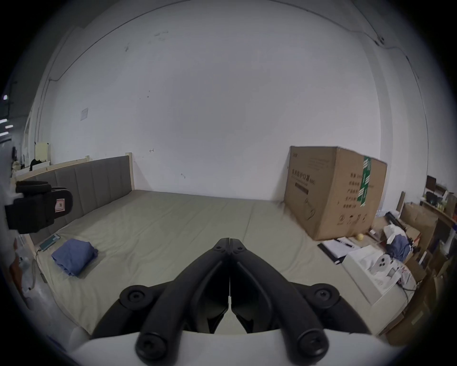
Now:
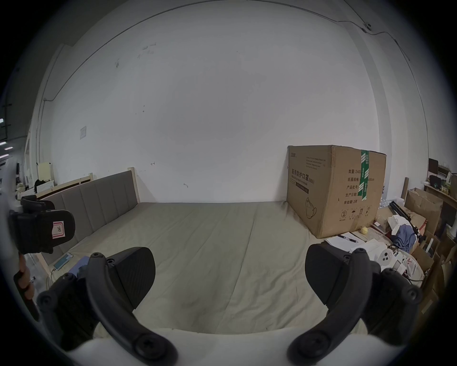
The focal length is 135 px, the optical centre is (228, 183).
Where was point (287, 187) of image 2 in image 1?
[286, 187]
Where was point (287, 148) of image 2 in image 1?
[289, 148]
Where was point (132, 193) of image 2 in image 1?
[128, 179]
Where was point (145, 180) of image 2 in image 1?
[142, 167]
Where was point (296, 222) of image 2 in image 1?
[293, 223]
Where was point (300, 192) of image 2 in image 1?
[299, 193]
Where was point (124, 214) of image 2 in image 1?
[117, 199]
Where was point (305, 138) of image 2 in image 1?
[308, 140]
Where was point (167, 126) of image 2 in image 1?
[171, 113]
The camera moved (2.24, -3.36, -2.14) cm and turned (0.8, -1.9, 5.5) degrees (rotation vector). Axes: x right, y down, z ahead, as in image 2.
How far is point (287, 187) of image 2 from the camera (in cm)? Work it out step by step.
Match in image 1: (286, 187)
Lens distortion: small
With the camera's turn undone = (286, 187) rotated by (-0.8, 1.9, -5.5) degrees = (292, 183)
Disparity in x = 292 - 287 = 5 px, too small to triangulate
Depth by eye ≈ 115.6 cm
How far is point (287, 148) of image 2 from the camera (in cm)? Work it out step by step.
Match in image 1: (289, 148)
Lens distortion: too large to triangulate
Depth by eye ≈ 108.0 cm
